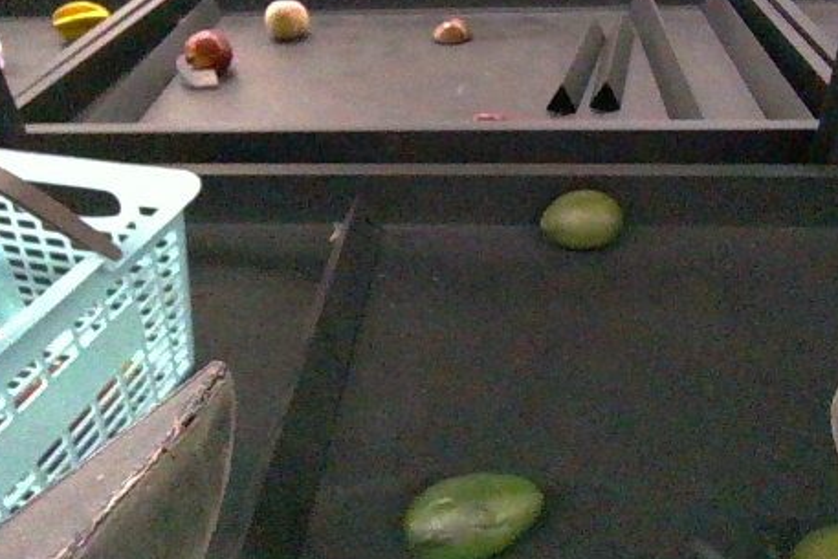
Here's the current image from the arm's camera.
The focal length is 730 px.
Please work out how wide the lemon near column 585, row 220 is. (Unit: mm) 90 mm
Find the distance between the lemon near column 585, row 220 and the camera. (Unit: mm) 810 mm
